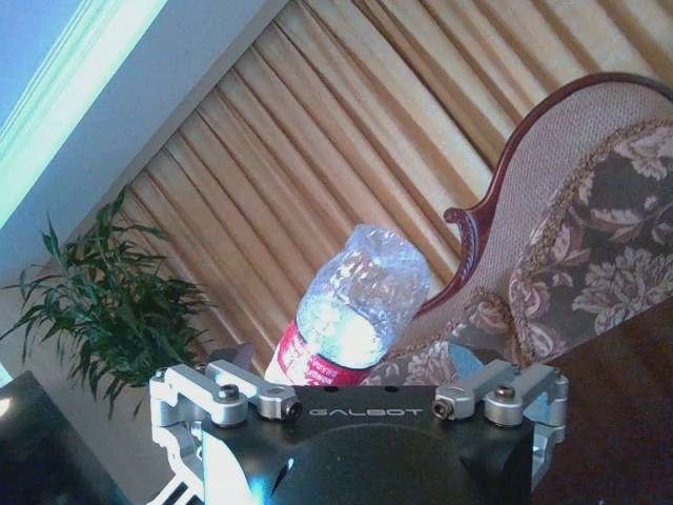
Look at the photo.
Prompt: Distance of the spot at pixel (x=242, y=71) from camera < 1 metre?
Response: No.

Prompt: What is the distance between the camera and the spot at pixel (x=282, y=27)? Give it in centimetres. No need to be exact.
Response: Around 225 centimetres.

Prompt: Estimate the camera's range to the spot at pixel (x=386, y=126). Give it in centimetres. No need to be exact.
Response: 219 centimetres.

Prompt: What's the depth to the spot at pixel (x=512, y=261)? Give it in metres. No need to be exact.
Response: Maybe 1.56 metres.

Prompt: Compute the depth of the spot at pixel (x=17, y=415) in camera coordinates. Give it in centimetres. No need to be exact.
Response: Approximately 205 centimetres.

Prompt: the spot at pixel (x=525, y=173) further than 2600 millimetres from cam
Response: No.

